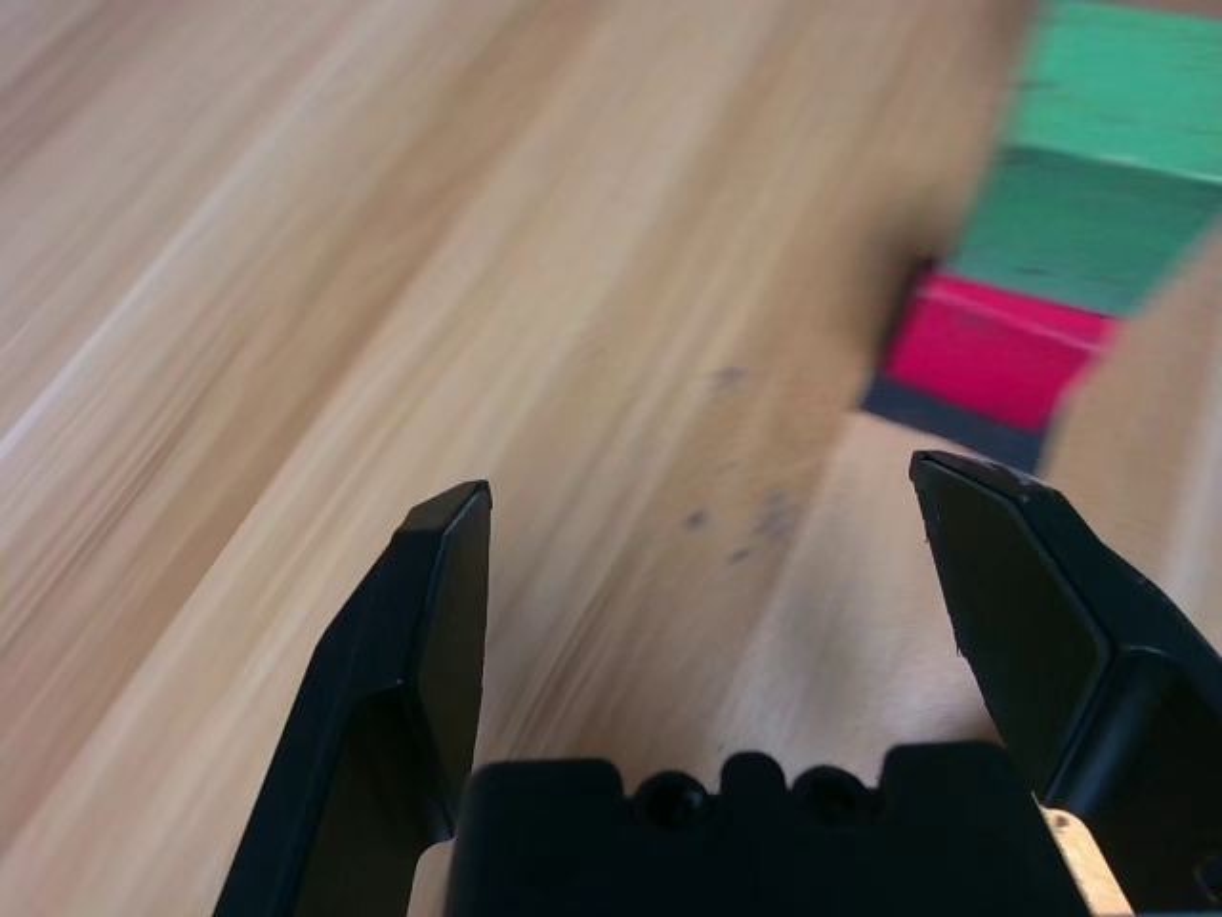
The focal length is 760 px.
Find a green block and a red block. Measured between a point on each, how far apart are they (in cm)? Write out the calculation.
Green block: at (1100, 190), depth ≈ 14.3 cm
Red block: at (999, 352), depth ≈ 18.0 cm
Difference in the image plane ≈ 2.5 cm
Depth difference = 18.0 - 14.3 = 3.7 cm
Total distance = √(difference in the image plane² + depth difference²) = √(2.5² + 3.7²) = 4.5 cm
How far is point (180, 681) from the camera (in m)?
0.19
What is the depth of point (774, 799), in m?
0.06
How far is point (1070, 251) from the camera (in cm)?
15.6
